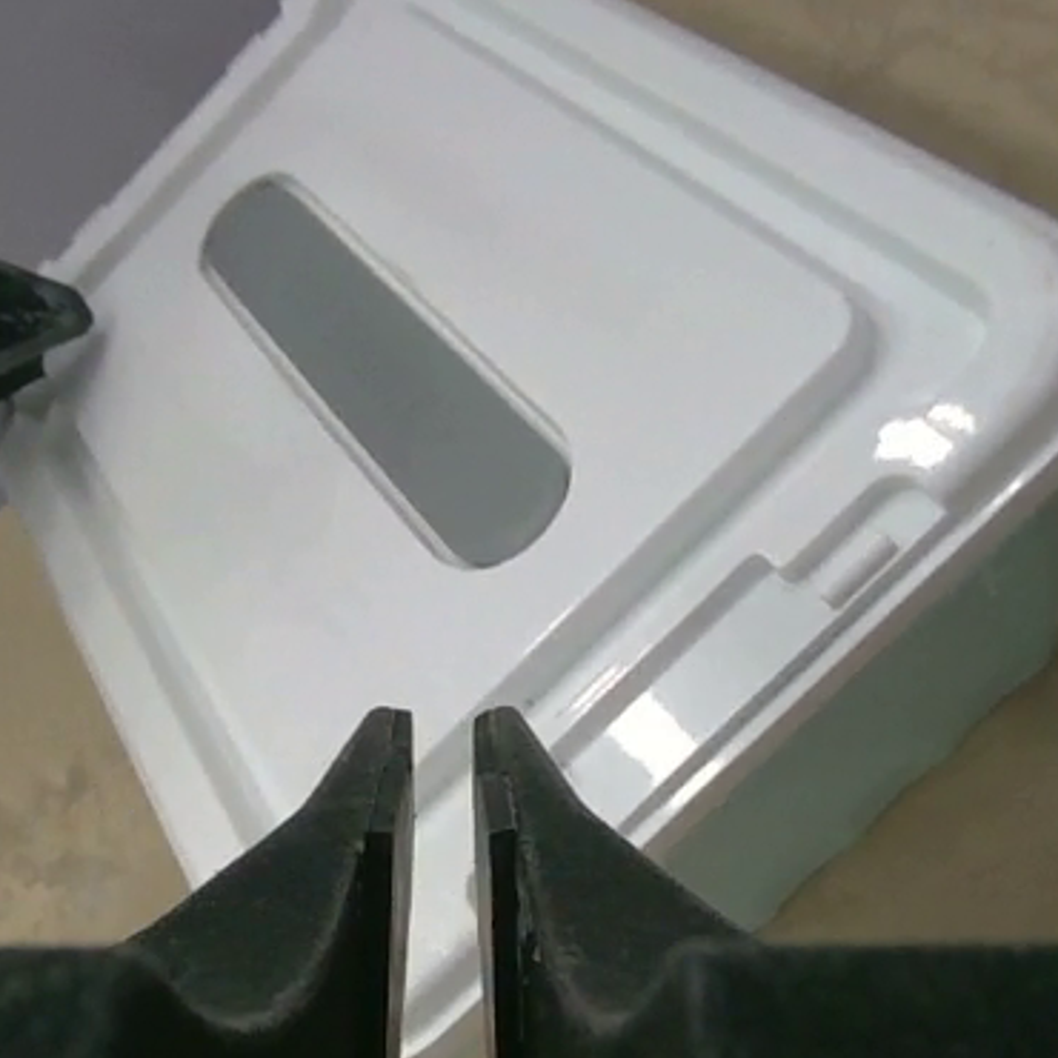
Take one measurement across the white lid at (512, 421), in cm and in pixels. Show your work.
True size: about 20.5 cm
Opposite edges: (163, 820), (803, 91)
Apparent size = sqrt((803 - 163)^2 + (820 - 91)^2) = 970 px
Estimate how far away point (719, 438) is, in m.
0.230
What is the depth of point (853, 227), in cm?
23.3
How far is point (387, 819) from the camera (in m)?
0.109
